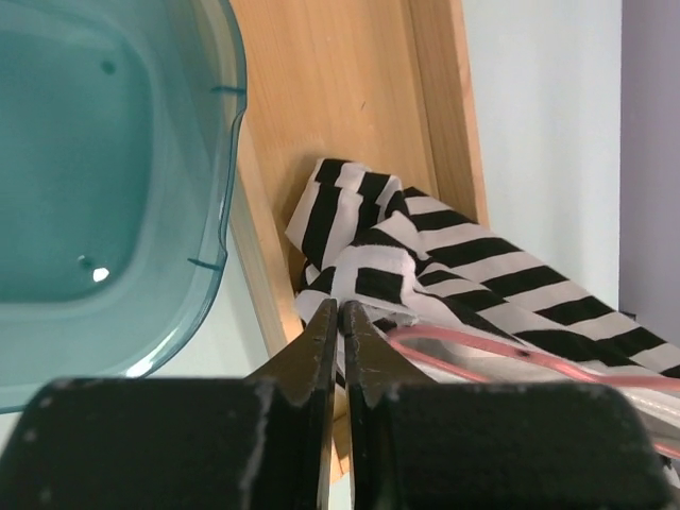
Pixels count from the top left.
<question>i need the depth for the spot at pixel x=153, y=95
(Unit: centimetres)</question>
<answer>27.6 cm.</answer>
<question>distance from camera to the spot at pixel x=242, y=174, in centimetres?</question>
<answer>27.0 cm.</answer>
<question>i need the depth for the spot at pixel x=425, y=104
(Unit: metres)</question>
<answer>0.405 m.</answer>
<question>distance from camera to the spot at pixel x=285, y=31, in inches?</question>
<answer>12.6 in.</answer>
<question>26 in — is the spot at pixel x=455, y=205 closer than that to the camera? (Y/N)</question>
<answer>Y.</answer>
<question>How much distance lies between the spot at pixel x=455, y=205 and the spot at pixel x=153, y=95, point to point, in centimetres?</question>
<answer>28.6 cm.</answer>
